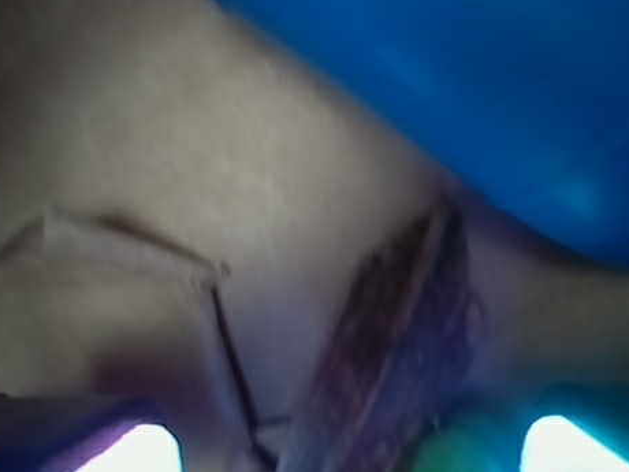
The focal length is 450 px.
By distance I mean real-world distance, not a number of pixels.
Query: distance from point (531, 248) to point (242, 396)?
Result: 56 mm
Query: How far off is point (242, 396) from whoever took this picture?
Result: 80 mm
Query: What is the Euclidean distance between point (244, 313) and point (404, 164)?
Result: 37 mm
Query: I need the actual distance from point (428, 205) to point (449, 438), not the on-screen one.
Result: 36 mm
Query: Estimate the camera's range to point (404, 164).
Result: 73 mm
